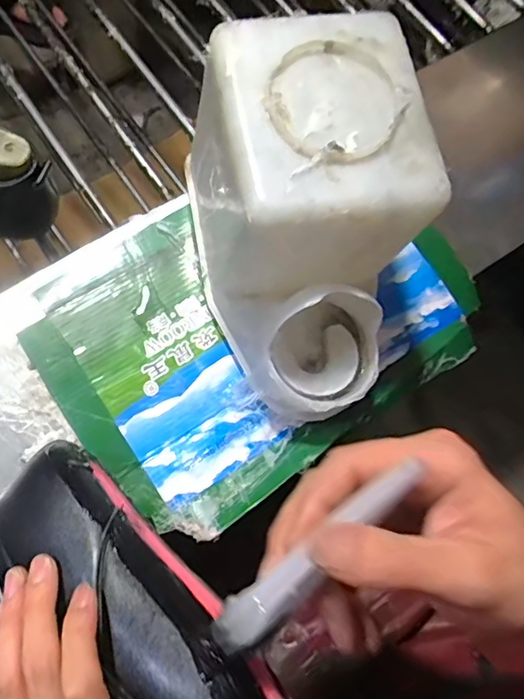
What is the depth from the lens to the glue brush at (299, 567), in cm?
23.9
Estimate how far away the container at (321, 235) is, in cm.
38.8
